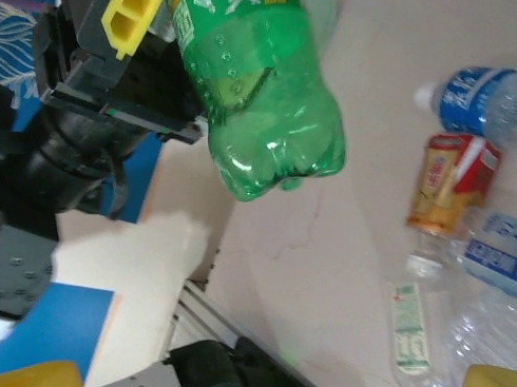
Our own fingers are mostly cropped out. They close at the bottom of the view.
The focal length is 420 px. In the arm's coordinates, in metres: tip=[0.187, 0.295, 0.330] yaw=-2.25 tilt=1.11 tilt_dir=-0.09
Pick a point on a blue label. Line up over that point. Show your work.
Blue label: at (474, 96)
Spot straight below the gripper: right of the image
Gap right in the image ≈ -0.022 m
Gap up in the image ≈ 0.238 m
Image right, in the arm's axes = (cos(yaw), sin(yaw)) = (cos(-2.25), sin(-2.25)) = (-0.628, -0.778)
Image up, in the arm's axes = (-sin(yaw), cos(yaw)) = (0.778, -0.628)
Move = gap right × image right + gap up × image up = -0.022 × (-0.628, -0.778) + 0.238 × (0.778, -0.628) = (0.199, -0.132) m
Target = tip + move = (0.187, 0.295) + (0.199, -0.132) = (0.386, 0.163) m
Length of the move = √(0.199² + (-0.132)²) = 0.239 m
Lined up before the move (within 0.02 m)? 0.239 ≥ 0.02, so no
